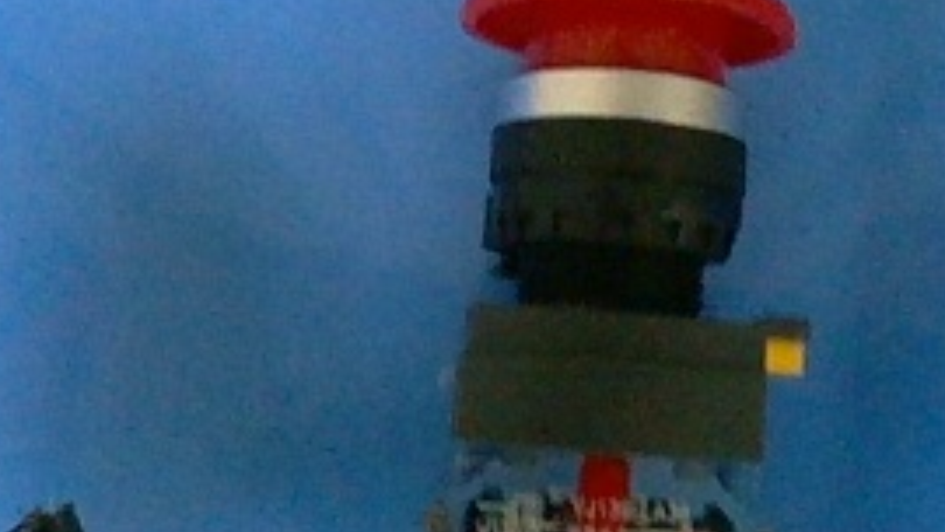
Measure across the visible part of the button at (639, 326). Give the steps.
Physical span: about 3.6 cm
Edges: (472, 314), (808, 339)
Span in the image = sqrt((808 - 472)^2 + (339 - 314)^2) = 337 px
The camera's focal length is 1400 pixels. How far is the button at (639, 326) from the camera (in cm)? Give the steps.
Depth = focal length * physical span / span in the image = 1400 * 3.6 / 337 = 15.0 cm
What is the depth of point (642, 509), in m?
0.141
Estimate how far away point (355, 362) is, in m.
0.176
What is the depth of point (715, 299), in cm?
17.8
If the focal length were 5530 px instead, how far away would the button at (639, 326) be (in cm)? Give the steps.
Depth = focal length * physical span / span in the image = 5530 * 3.6 / 337 = 59.1 cm
